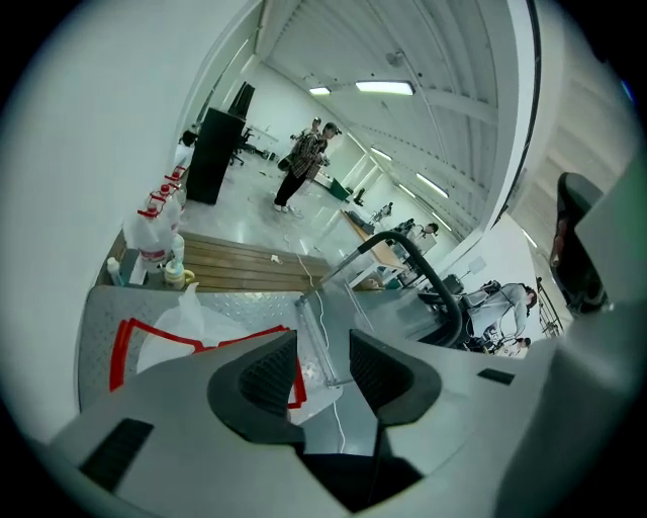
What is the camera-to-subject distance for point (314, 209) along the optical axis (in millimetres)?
3690

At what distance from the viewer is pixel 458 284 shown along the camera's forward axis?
130.34 inches

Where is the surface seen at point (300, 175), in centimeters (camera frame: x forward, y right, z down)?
(229.8, -35.1, -134.3)

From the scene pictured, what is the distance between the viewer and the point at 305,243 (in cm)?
236.4

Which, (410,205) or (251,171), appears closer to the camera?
(251,171)

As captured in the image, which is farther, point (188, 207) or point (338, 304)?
point (188, 207)

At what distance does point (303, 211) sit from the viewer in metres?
3.19

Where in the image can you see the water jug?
(150,235)

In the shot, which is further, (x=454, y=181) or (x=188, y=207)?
(x=454, y=181)

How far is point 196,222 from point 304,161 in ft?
5.81

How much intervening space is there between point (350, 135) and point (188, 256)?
590.8cm

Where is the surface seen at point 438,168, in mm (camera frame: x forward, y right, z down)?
(2907, 2865, -2209)

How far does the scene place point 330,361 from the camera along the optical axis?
708 millimetres

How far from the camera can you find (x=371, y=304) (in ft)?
5.80

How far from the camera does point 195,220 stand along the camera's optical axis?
1.31 meters

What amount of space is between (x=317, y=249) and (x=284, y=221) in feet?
2.39

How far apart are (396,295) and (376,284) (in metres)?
0.60

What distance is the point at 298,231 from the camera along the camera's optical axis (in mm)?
2496
